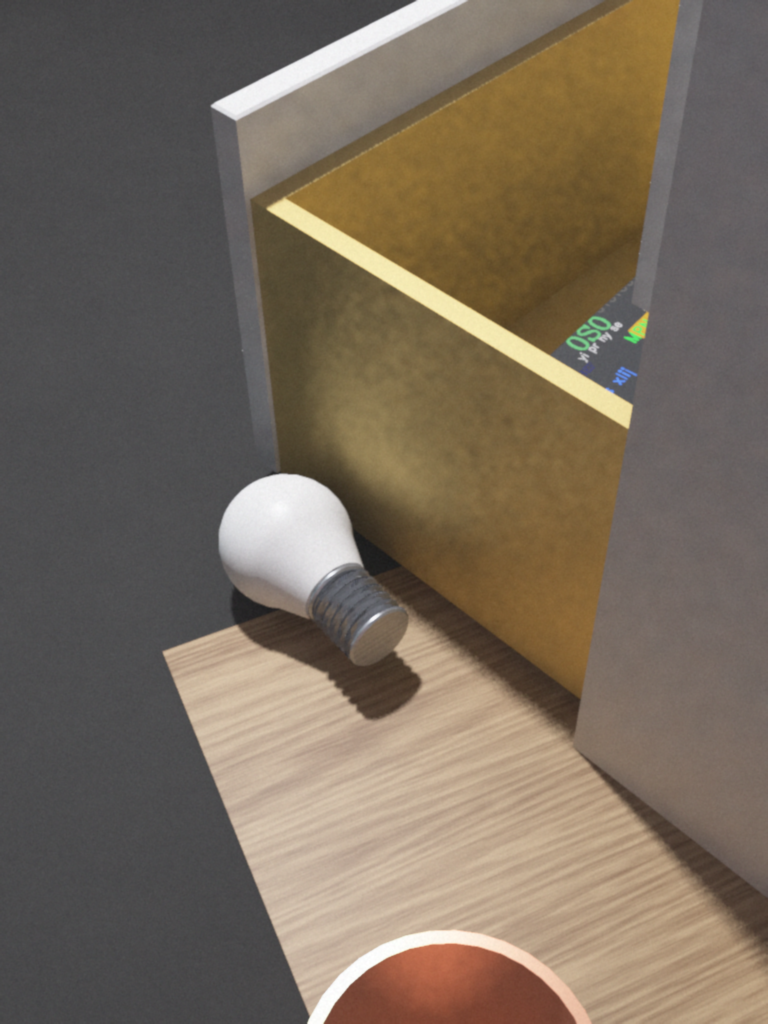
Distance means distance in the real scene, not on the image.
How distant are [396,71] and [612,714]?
0.225m

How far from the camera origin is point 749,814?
1.232 feet

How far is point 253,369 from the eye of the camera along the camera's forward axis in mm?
472

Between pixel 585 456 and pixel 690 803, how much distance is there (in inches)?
4.68

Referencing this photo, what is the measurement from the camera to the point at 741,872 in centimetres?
39.7

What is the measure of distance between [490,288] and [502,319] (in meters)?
0.024

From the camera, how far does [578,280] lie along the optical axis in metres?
0.583

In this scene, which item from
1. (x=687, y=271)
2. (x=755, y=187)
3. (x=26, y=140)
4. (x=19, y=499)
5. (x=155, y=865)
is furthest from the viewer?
(x=26, y=140)

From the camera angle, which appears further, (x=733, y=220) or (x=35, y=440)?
(x=35, y=440)

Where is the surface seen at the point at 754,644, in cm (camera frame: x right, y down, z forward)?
(9.6, 3.4, 33.0)

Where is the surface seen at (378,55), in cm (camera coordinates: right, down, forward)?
(-0.2, -15.1, 42.0)

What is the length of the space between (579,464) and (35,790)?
0.693 ft

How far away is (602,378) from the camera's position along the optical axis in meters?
0.481

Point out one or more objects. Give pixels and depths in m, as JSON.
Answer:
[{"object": "bulb", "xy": [308, 564], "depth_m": 0.436}]

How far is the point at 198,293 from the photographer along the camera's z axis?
599 millimetres

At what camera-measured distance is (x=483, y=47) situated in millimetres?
458

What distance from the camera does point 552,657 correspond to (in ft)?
1.422

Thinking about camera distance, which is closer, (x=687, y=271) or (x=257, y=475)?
(x=687, y=271)
